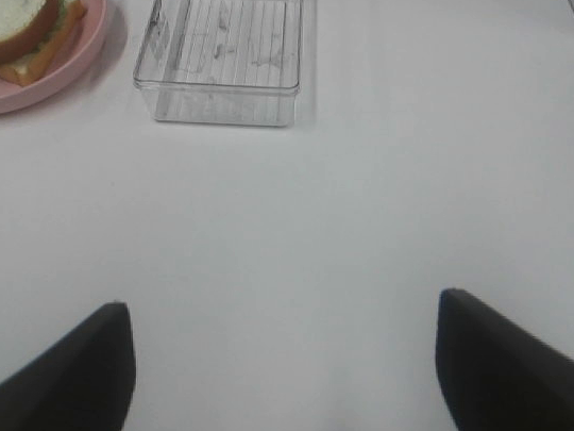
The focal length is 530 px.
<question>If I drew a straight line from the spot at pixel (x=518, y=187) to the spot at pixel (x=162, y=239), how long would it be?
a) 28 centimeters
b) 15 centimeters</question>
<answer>a</answer>
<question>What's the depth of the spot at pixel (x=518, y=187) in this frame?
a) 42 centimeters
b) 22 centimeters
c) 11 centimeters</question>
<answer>a</answer>
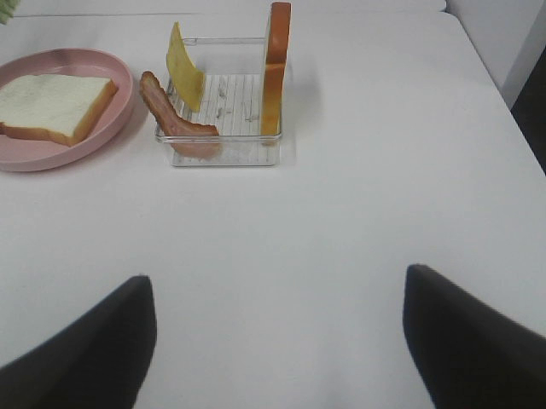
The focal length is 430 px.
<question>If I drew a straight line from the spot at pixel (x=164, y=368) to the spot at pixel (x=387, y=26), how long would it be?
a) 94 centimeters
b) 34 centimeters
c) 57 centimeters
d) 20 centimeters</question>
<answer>c</answer>
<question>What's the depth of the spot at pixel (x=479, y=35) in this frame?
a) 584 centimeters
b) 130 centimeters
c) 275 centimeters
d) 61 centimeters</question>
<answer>d</answer>
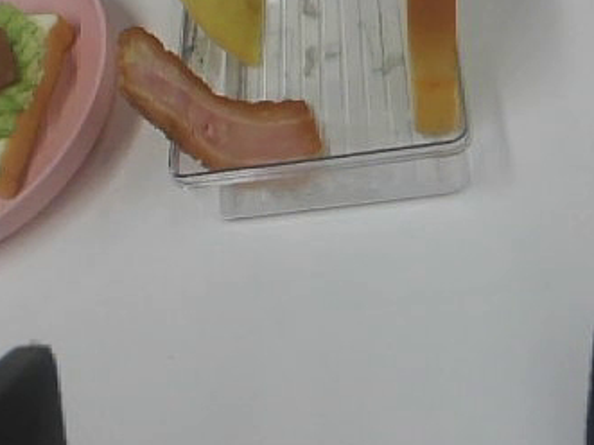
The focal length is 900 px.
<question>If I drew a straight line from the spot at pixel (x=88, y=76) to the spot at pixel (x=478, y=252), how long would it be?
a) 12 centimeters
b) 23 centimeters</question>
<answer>b</answer>
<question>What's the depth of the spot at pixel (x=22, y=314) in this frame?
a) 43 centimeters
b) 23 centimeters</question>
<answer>a</answer>
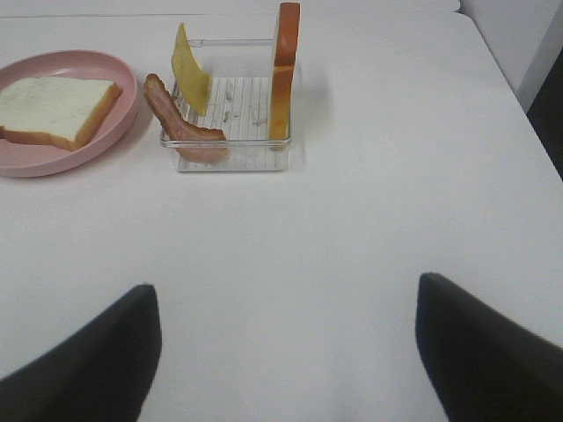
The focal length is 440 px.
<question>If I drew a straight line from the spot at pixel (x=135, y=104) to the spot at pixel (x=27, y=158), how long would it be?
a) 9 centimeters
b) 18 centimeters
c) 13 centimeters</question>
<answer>c</answer>
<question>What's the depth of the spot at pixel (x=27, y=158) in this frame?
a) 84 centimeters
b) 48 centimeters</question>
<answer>b</answer>
